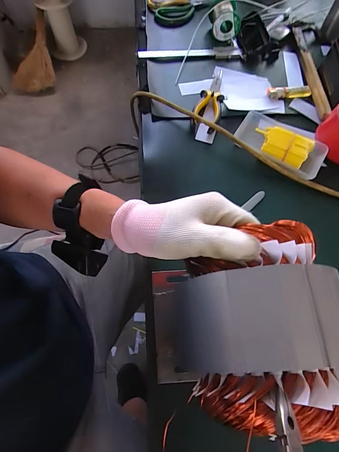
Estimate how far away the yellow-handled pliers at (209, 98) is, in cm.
53.0
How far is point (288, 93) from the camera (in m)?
0.545
